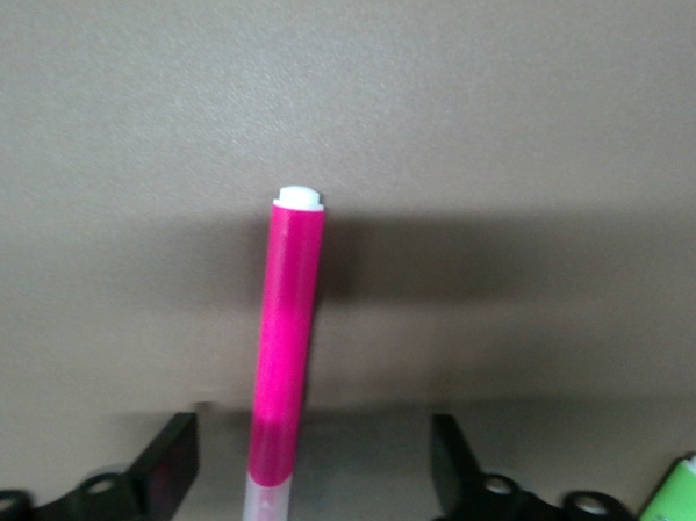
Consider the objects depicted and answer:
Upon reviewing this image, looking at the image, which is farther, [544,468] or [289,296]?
[544,468]

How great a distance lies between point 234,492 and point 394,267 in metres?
0.10

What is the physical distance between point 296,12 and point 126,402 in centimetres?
13.6

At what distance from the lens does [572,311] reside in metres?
0.15

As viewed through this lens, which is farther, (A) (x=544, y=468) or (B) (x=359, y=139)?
(A) (x=544, y=468)

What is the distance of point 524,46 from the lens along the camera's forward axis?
0.13m

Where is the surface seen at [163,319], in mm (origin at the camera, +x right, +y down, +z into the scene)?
(-60, 19, 145)

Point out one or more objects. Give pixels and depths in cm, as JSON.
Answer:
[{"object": "pink marker", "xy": [287, 357], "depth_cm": 13.8}]

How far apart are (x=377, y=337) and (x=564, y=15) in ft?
0.36

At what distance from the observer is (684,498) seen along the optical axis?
0.15m

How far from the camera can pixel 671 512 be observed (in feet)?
0.50

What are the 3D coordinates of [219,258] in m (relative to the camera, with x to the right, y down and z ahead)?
(-0.041, -0.001, 0.142)

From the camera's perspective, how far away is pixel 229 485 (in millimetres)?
157

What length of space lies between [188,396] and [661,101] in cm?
17.5

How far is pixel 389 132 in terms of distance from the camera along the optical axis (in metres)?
0.14

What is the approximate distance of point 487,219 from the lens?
0.459ft

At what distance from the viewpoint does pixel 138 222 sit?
13.9 cm
